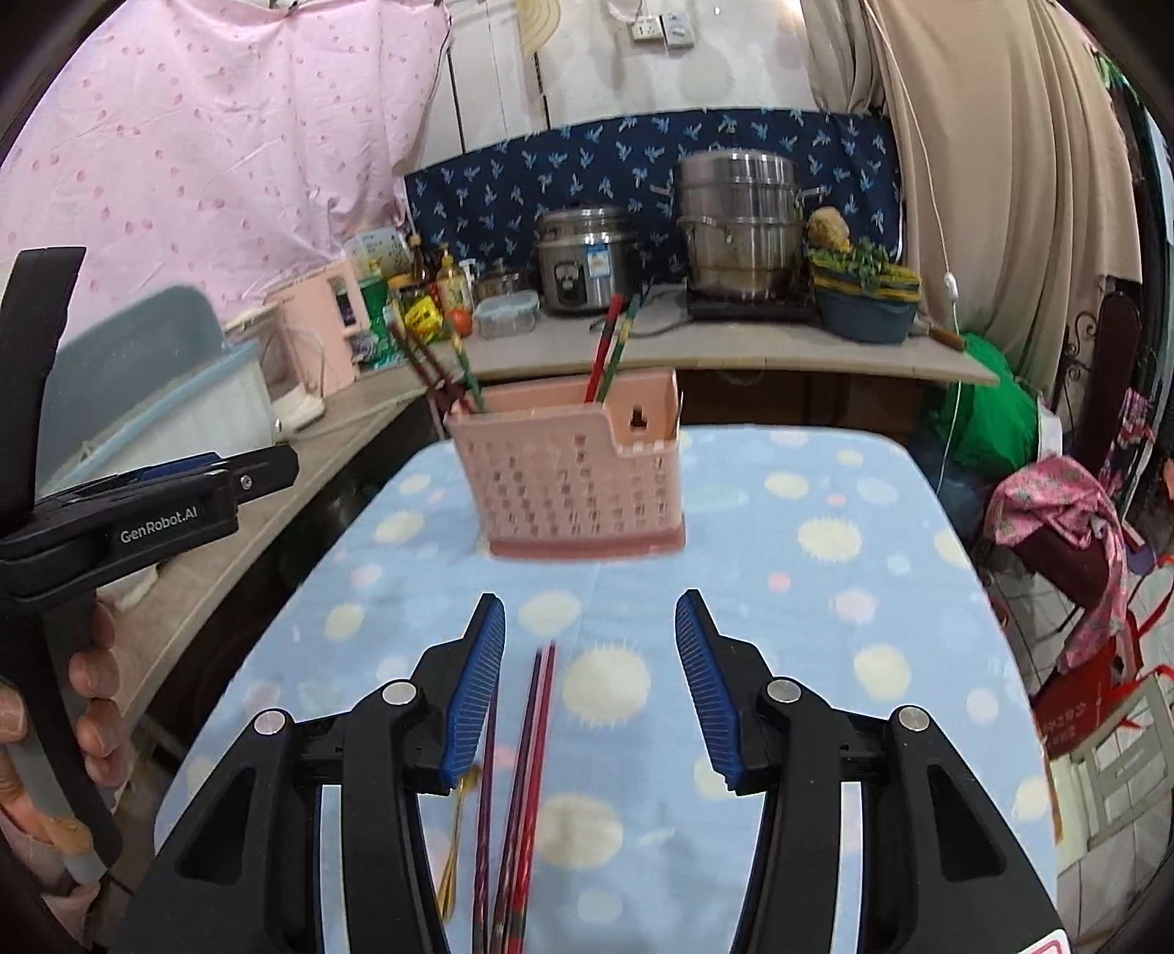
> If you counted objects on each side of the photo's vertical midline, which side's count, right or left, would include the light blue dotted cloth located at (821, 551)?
right
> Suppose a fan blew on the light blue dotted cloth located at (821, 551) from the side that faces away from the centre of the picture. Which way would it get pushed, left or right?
left
